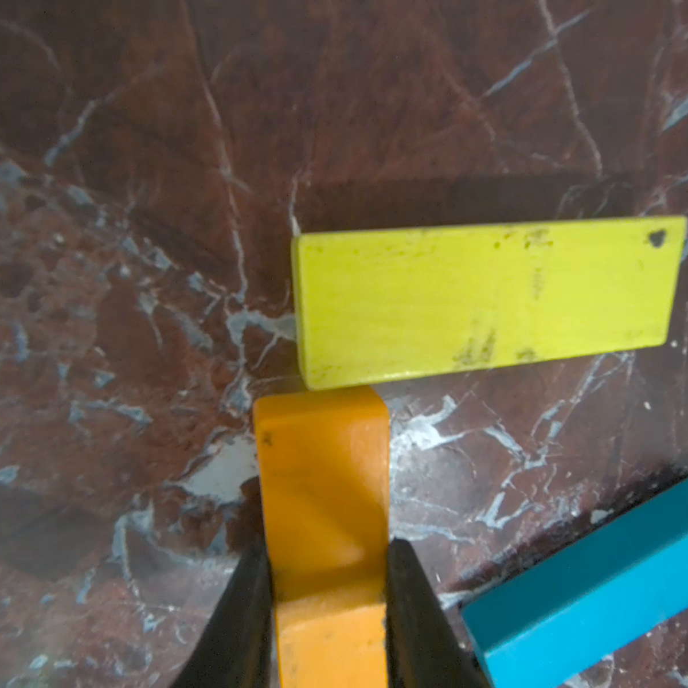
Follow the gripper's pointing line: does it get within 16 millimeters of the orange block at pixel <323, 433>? No
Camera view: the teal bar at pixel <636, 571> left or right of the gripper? Right
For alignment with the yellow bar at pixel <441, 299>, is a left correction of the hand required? No
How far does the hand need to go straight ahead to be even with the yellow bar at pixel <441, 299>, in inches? 0.5 inches
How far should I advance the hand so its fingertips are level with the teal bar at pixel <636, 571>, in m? 0.010 meters
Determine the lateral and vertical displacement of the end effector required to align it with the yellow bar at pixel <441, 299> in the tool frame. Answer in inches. Right by 0.9 inches; up by 2.4 inches
